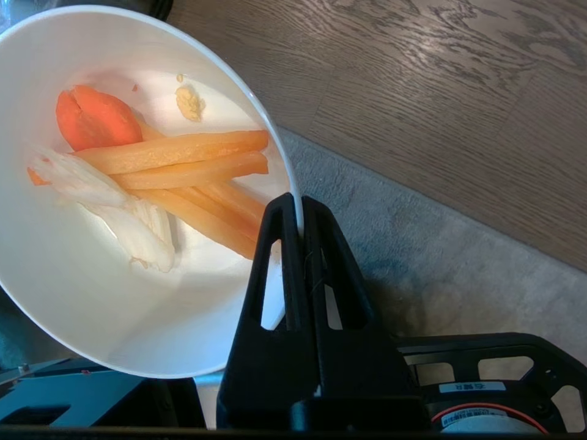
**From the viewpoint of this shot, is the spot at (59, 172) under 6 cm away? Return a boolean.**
false

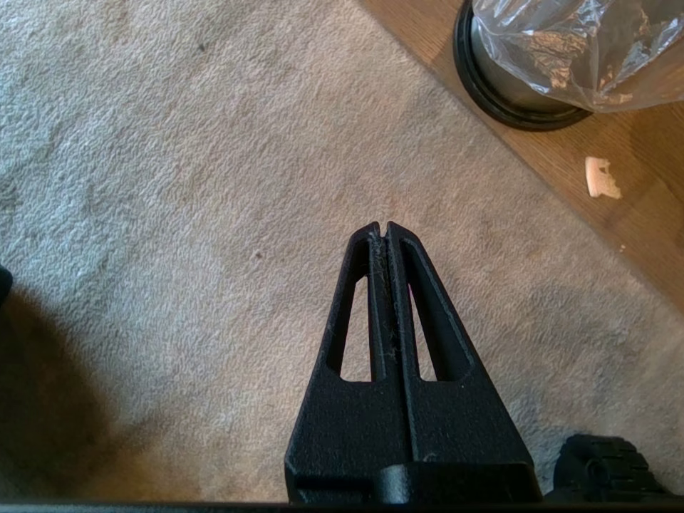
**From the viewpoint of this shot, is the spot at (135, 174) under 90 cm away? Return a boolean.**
true

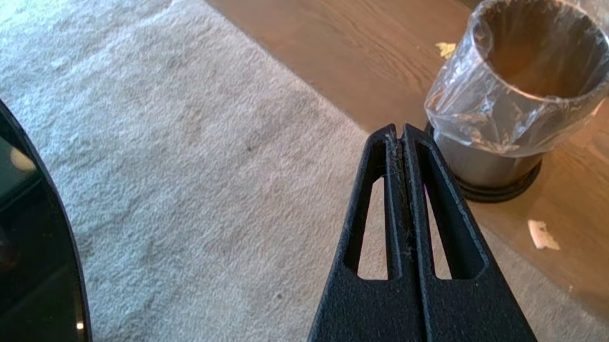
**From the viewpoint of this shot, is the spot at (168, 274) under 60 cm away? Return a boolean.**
false

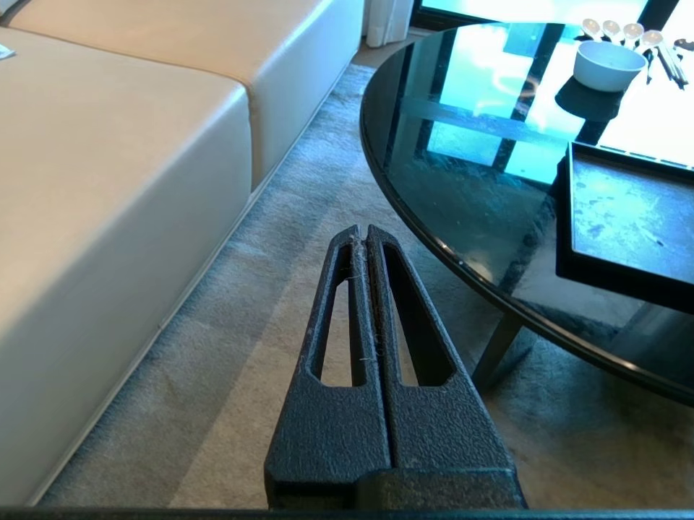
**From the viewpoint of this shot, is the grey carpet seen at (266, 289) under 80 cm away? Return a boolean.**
false

